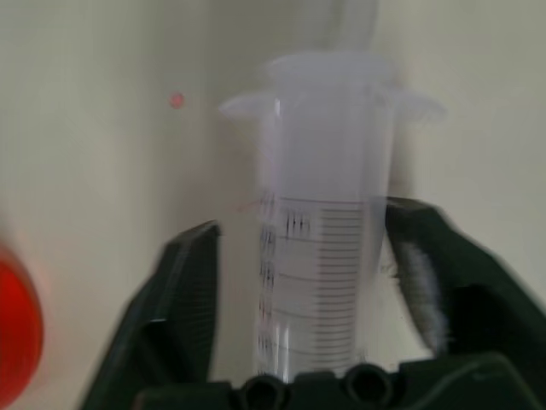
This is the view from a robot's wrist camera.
Estimate, in the real 3D scene, the distance from the syringe at 321,248 to the small red droplet at 177,100. (Unit: cm) Just the number.
8
i need the depth for point 350,325
(Unit: cm) Just the number.
8
how far between point 389,207 and point 411,319
(Unit: cm) Just the number.
3
